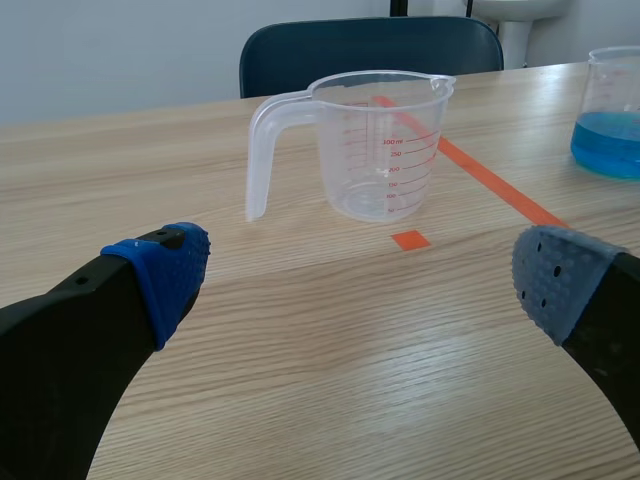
Is the spot at pixel 556,166 out past 700 mm from the camera? True or false?

False.

From the camera, how far is the spot at pixel 189,37 in mm?

1019 mm.

the depth at the spot at pixel 329,126 in mm?

246 mm.

Tell me whether the spot at pixel 444,359 is closer to the camera than the spot at pixel 359,193. True or false?

True.

